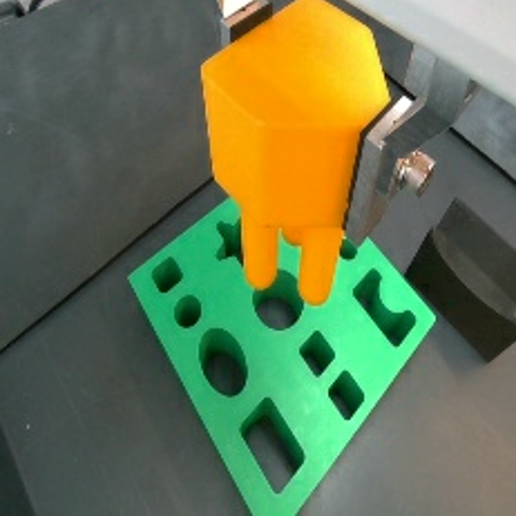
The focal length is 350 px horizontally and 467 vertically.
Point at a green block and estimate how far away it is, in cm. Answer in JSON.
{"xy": [266, 369], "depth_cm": 32.4}
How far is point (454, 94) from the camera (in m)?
0.088
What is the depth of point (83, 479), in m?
0.316
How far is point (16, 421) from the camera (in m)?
0.333
